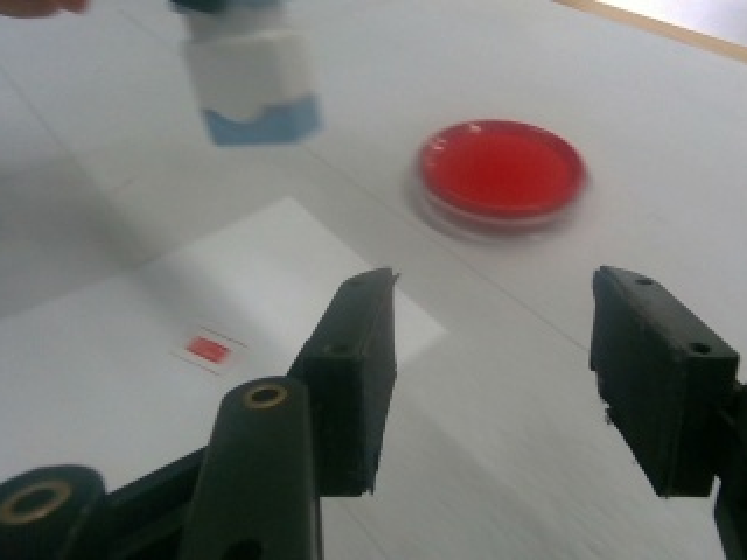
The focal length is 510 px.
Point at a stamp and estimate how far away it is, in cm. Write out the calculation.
Pixel: (246, 75)
Opposite edges: (192, 81), (305, 50)
Span in pixels = √((305 - 192)² + (81 - 50)²) = 117 px
Real span ≈ 2.7 cm
Depth = focal length · real span / span in pixels = 510 · 2.7 / 117 = 11.8 cm
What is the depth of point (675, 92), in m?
0.320
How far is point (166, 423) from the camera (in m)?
0.150
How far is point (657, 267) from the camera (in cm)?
20.6
